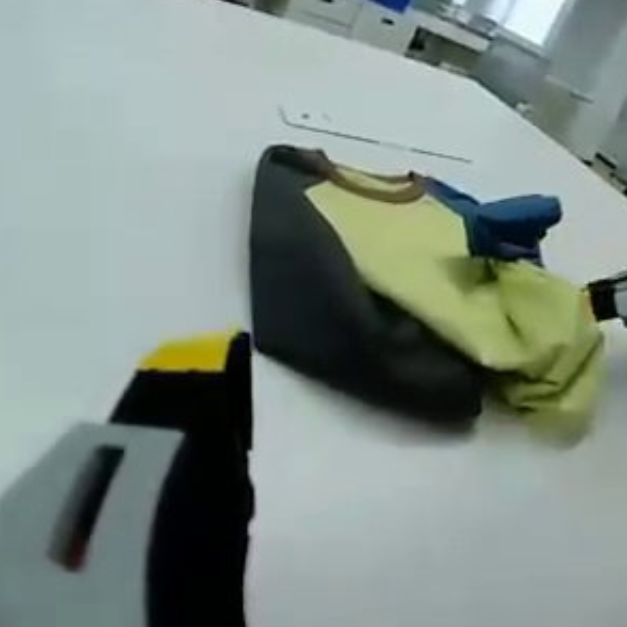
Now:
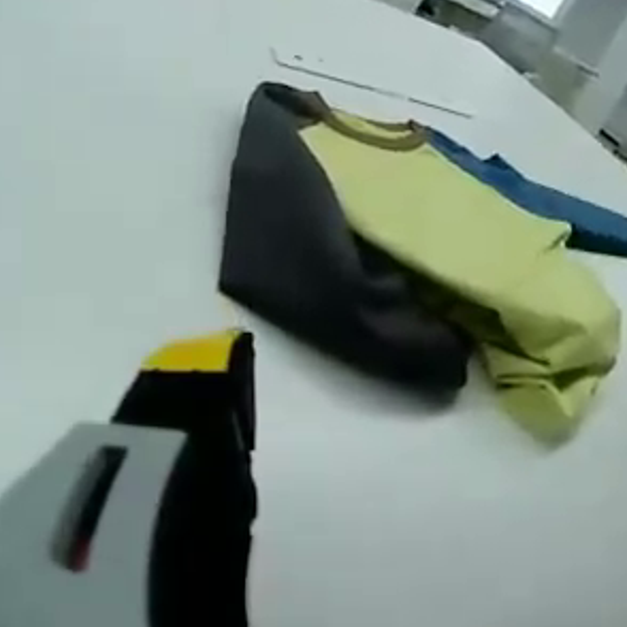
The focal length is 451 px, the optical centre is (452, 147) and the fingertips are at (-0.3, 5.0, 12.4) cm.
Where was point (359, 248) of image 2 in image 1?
[373, 299]
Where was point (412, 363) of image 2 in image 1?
[428, 400]
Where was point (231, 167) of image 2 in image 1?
[247, 230]
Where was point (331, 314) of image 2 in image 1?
[355, 361]
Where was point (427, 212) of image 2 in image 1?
[432, 260]
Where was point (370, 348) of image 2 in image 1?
[392, 389]
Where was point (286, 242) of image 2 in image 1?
[304, 296]
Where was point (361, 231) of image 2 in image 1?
[373, 283]
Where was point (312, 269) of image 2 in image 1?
[329, 321]
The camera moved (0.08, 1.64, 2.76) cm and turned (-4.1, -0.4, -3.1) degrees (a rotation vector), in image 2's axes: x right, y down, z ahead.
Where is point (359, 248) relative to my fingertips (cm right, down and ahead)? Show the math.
In image 1: (373, 299)
Lens distortion: too large to triangulate
Depth ~ 23.5 cm
Right of the camera ~ -5.0 cm
Down from the camera ~ 5.5 cm
Offset = (right, down, depth) - fingertips = (-5.0, 5.5, 23.5) - (-0.3, 5.0, 12.4) = (-4.7, 0.5, 11.1) cm
Between the fingers? no
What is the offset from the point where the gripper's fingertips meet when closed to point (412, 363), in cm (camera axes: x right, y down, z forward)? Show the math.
In image 1: (428, 400)
Lens distortion: too large to triangulate
Depth ~ 19.1 cm
Right of the camera ~ -1.8 cm
Down from the camera ~ 10.0 cm
Offset = (right, down, depth) - fingertips = (-1.8, 10.0, 19.1) - (-0.3, 5.0, 12.4) = (-1.5, 5.0, 6.7) cm
Between the fingers? no
